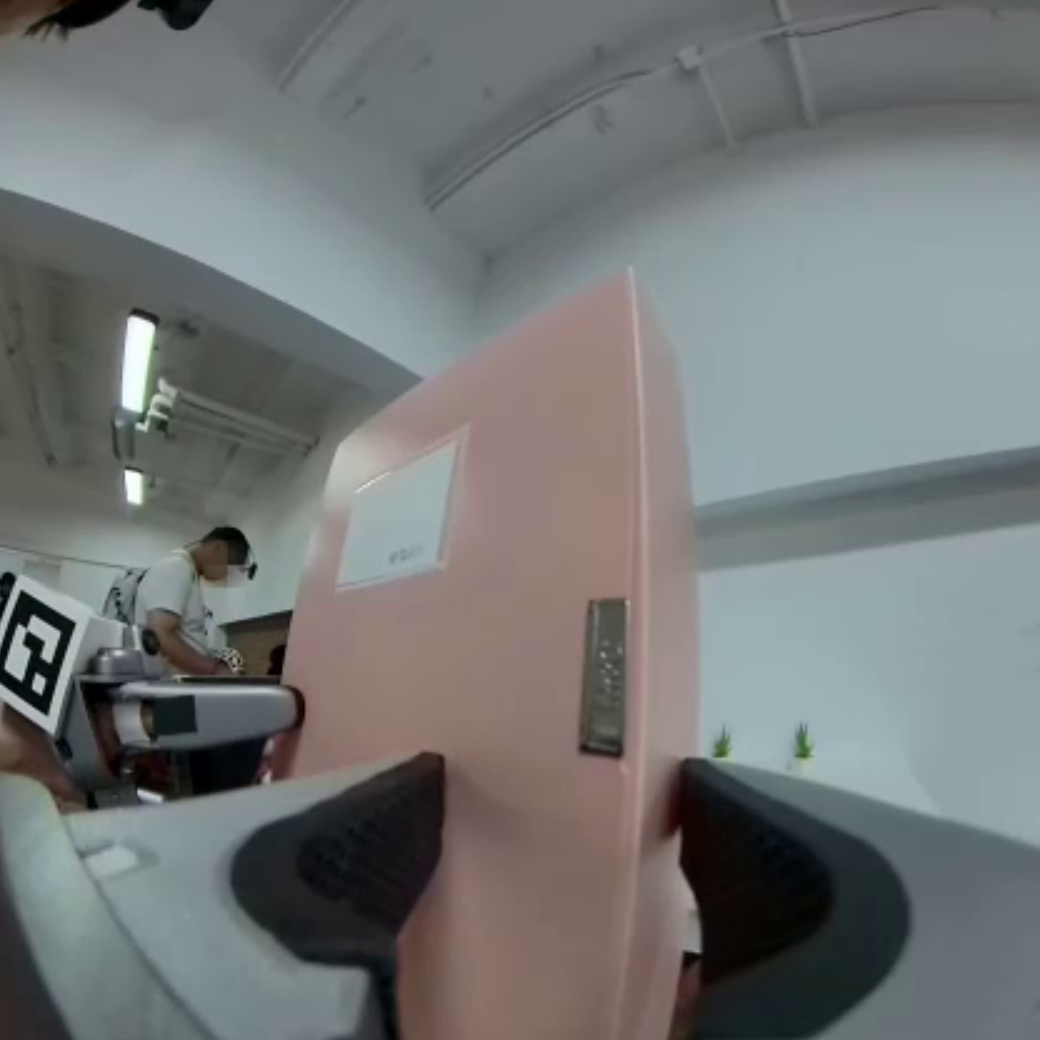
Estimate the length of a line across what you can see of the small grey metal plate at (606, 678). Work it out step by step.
Actual span ≈ 3.5 cm
Edge pixels: (601, 756), (606, 598)
Span in the image = √((606 − 601)² + (756 − 598)²) = 158 px
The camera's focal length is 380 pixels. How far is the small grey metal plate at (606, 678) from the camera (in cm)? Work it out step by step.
Distance from the camera = focal length × actual span / span in the image = 380 × 3.5 / 158 = 8.4 cm
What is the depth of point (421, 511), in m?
0.12
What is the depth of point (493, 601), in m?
0.10
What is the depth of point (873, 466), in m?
0.76
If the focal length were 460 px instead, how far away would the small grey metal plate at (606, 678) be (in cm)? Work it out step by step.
Distance from the camera = focal length × actual span / span in the image = 460 × 3.5 / 158 = 10.2 cm
